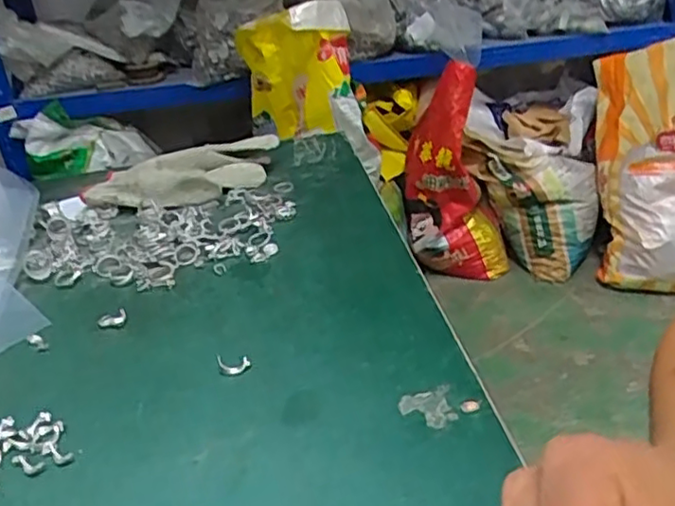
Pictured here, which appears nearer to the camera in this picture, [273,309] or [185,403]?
[185,403]

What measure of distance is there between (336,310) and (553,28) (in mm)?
1783

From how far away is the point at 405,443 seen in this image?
14.13 inches

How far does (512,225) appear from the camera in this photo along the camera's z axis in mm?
1910

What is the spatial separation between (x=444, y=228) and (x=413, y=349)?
4.634 ft

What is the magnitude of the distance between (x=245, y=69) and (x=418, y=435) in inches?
63.33

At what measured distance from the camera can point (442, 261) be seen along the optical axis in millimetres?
1854

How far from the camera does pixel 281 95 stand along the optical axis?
154.8cm

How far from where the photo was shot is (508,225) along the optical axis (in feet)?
6.254

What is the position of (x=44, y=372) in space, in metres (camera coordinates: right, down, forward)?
(-0.196, 0.080, 0.433)

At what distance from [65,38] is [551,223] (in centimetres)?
132.4

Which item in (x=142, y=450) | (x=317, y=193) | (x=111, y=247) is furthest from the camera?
(x=317, y=193)

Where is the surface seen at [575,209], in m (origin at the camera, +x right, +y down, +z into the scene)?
(0.668, -0.121, 1.811)

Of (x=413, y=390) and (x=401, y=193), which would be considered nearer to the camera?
(x=413, y=390)

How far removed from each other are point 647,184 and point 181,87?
4.087 ft

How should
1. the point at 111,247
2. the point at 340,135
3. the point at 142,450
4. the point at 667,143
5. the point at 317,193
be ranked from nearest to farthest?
the point at 142,450
the point at 111,247
the point at 317,193
the point at 340,135
the point at 667,143

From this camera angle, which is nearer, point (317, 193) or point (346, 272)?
point (346, 272)

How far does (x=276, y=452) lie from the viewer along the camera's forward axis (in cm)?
35.7

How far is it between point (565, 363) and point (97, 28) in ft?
4.257

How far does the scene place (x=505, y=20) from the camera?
6.425 feet

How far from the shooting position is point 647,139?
1.720 metres

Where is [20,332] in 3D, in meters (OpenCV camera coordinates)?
(-0.231, 0.058, 0.471)

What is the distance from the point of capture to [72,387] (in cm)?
41.6
